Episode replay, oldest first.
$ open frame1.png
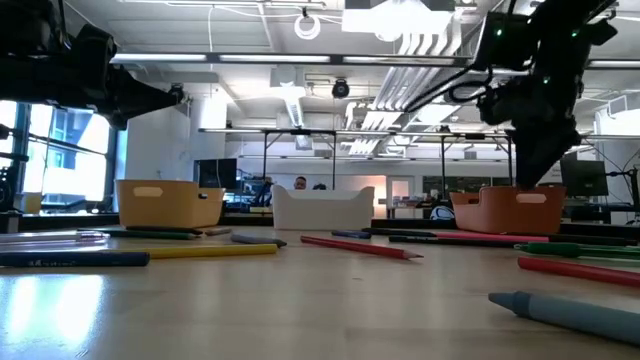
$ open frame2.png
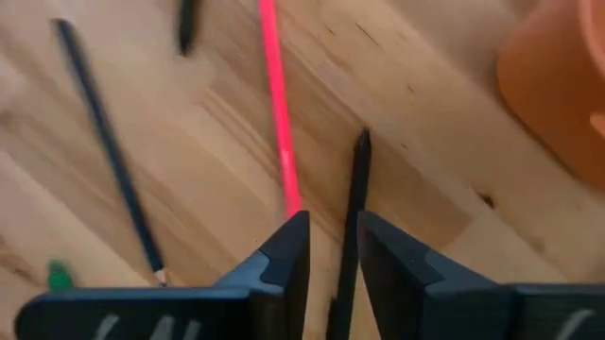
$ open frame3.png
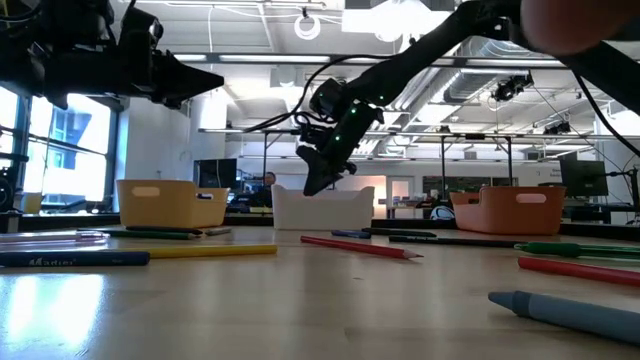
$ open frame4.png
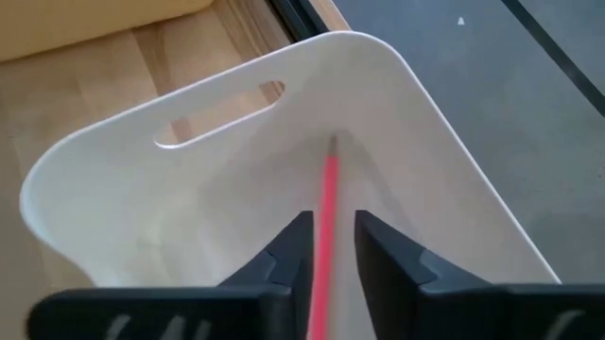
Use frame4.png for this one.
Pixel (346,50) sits 4.8 inches from the camera.
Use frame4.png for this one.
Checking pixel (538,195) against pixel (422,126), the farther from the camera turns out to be pixel (538,195).
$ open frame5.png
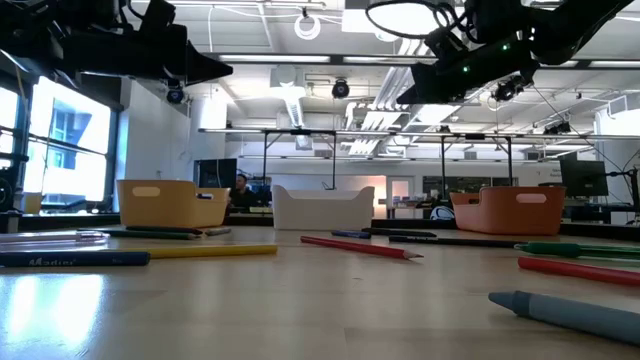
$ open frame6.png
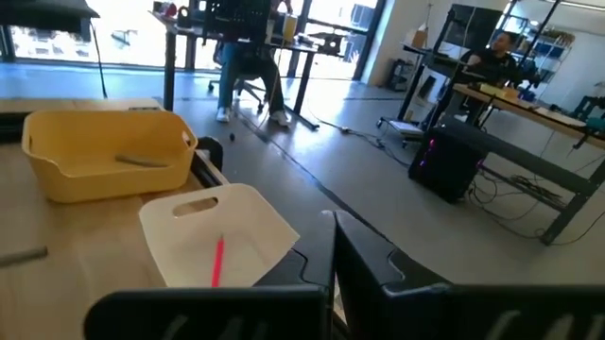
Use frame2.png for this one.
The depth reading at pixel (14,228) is 7.6 inches.
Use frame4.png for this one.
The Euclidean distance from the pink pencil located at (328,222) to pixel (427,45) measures 51.9 inches.
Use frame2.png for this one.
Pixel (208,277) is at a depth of 7.4 inches.
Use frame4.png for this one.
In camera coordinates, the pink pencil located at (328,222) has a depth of 6.6 inches.
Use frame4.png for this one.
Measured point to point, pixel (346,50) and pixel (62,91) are 7.2 inches apart.
